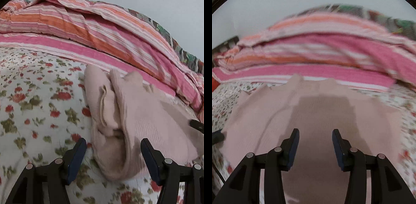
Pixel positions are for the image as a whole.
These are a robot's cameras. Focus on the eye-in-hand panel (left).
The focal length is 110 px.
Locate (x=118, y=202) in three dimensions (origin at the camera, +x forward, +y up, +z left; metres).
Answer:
(0.073, -0.103, -0.013)

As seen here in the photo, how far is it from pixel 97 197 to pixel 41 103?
13.3 centimetres

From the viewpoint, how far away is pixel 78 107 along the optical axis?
15.7 cm

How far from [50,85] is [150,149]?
17.0 centimetres

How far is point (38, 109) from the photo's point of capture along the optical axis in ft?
0.41

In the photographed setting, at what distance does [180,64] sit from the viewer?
389 mm

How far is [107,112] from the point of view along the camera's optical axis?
13.8cm

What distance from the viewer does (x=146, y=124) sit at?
14.7cm

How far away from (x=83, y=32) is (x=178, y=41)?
1.958 feet

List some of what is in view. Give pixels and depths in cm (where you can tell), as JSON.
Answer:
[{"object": "floral bedsheet", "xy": [19, 105]}, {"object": "pale pink ribbed knit garment", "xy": [132, 117], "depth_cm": 14.1}]

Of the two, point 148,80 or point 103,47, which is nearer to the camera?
point 103,47

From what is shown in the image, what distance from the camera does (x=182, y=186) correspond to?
0.10 meters

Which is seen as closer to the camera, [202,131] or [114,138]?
[114,138]

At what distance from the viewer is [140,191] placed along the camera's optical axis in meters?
0.09

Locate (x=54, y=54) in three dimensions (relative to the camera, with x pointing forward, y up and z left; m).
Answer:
(0.257, 0.133, 0.133)

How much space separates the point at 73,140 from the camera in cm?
11.5

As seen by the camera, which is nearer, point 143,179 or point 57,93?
point 143,179

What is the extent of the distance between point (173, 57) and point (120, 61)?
0.25 m
